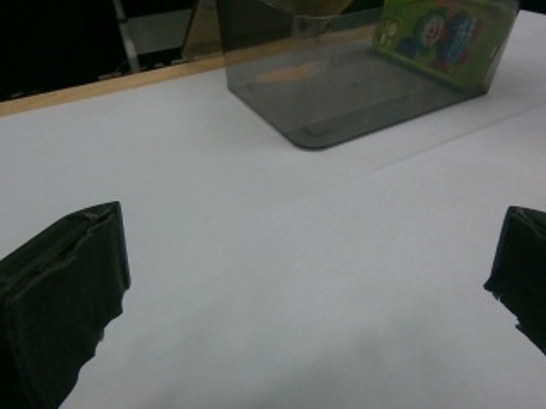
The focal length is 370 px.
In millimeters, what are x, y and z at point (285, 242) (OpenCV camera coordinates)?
(8, 23, 220)

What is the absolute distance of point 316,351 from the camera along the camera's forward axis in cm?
16.8

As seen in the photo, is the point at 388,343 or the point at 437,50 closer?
the point at 388,343

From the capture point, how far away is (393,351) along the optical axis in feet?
0.55

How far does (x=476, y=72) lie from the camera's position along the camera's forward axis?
1.097ft

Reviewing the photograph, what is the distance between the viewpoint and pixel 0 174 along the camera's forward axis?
28.4cm

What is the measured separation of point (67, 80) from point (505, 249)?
1813 millimetres

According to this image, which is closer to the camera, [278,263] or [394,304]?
[394,304]

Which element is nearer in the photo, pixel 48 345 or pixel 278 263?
pixel 48 345

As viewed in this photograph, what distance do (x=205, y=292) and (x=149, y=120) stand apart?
0.21 meters

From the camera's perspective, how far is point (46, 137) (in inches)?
12.81

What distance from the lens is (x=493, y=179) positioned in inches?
10.22

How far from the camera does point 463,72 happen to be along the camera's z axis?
1.064 ft

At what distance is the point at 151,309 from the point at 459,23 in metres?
0.30

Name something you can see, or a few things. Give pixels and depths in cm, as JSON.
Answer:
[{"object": "grey bin", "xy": [357, 94], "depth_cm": 27.9}, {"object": "green box", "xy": [441, 33], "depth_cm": 28.3}]

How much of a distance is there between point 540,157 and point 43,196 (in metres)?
0.37

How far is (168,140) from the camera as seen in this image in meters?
0.31

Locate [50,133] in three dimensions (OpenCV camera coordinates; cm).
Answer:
(-19.9, -6.3, 33.1)
